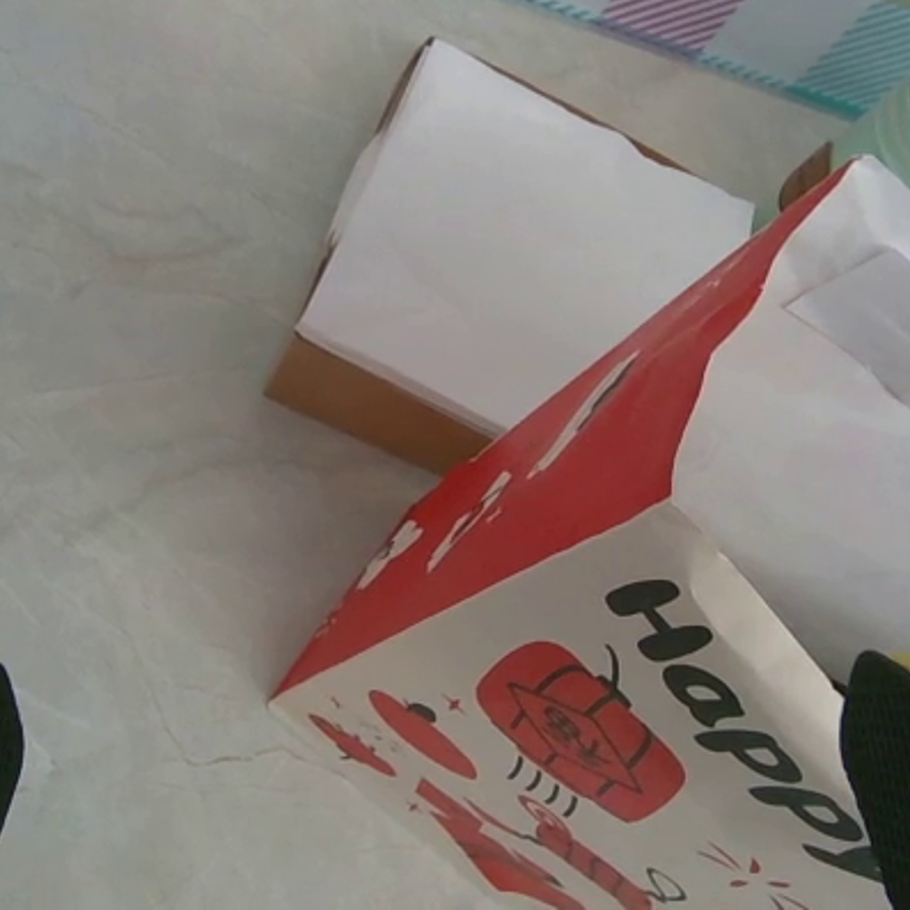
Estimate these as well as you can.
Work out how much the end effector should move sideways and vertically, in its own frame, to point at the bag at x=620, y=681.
To line the gripper up with the bag at x=620, y=681 in its own frame, it should move 36 mm right and 52 mm down.

